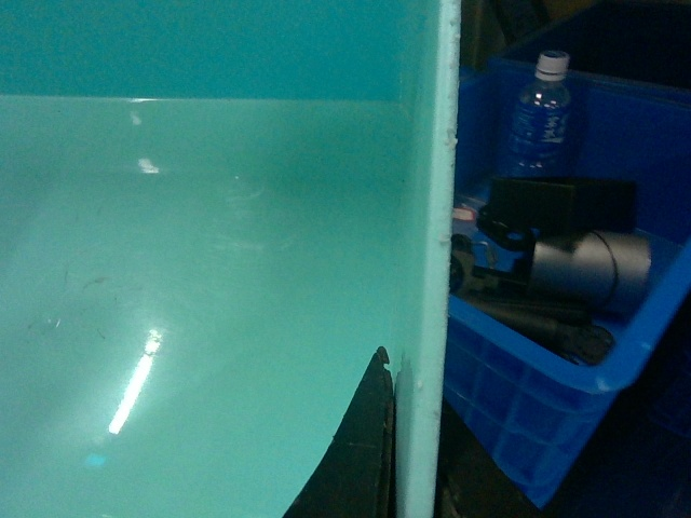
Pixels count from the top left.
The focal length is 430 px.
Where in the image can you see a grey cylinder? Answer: 588,270
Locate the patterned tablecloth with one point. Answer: I don't see a patterned tablecloth.
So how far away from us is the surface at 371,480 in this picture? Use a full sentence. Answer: By my estimate, the surface at 371,480 is 6.4 cm from the camera.
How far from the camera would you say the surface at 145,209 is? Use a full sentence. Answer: Looking through the camera, the surface at 145,209 is about 19.3 cm away.
